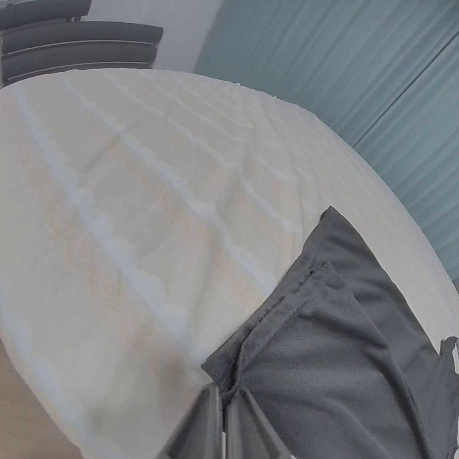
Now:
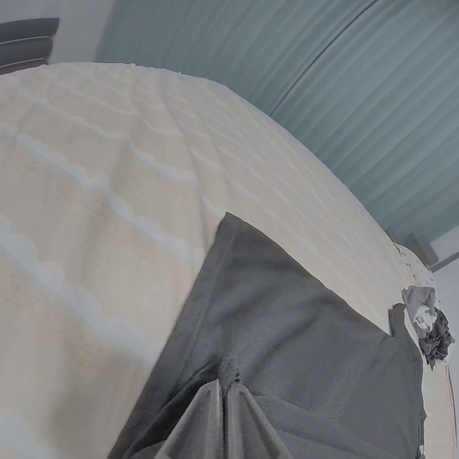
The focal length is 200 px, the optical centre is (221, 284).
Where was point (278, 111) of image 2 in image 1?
[360, 144]
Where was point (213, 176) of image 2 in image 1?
[307, 186]
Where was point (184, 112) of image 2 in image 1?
[283, 133]
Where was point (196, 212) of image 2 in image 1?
[297, 205]
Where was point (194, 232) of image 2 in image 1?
[295, 217]
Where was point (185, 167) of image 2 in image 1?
[289, 174]
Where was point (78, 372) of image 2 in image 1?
[216, 269]
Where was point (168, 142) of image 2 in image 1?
[275, 153]
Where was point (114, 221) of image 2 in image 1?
[245, 193]
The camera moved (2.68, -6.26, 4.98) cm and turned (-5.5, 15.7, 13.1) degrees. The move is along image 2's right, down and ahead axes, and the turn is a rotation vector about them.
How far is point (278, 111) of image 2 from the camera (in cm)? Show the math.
Same point in image 1: (360, 144)
Lens distortion: too large to triangulate
Depth by eye ≈ 106.4 cm
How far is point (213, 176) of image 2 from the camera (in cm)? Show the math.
Same point in image 1: (307, 186)
Lens distortion: too large to triangulate
Depth by eye ≈ 22.5 cm
